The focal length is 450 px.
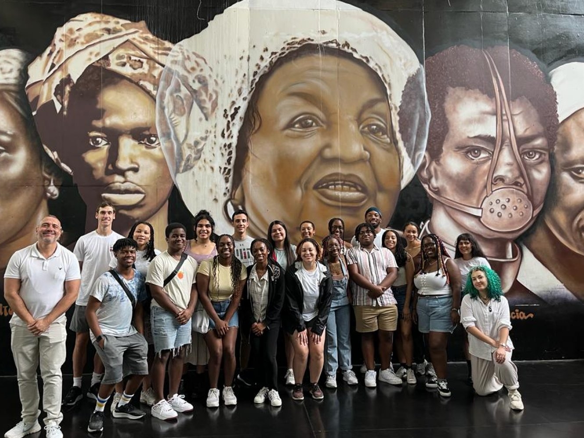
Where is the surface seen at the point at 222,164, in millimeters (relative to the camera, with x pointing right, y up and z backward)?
(-848, 668, -5538)

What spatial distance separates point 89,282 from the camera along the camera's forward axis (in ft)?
13.8

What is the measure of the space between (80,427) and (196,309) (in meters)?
1.25

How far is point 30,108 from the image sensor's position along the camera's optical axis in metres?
5.34

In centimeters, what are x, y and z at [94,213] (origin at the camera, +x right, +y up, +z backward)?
(-235, 6, -533)

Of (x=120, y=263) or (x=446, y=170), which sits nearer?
(x=120, y=263)

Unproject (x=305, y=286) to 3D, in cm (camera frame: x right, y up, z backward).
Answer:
(12, -60, -408)

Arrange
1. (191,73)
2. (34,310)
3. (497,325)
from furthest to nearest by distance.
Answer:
(191,73) > (497,325) > (34,310)

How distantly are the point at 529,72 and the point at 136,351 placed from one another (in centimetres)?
574

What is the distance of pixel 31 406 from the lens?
335 cm

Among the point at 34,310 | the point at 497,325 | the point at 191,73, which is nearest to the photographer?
the point at 34,310

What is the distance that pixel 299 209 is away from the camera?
5.58 m

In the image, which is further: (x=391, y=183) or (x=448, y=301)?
(x=391, y=183)

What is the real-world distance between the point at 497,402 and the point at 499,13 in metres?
4.81

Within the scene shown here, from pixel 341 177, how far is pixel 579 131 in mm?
3183

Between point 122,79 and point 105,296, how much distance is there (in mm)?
3134

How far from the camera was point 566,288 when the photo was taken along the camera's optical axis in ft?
19.1

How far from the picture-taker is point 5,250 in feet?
17.1

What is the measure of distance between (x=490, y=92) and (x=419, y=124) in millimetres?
1018

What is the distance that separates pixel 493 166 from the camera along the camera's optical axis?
5820 mm

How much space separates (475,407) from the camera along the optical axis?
13.0 feet

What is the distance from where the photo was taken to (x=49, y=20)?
5443mm
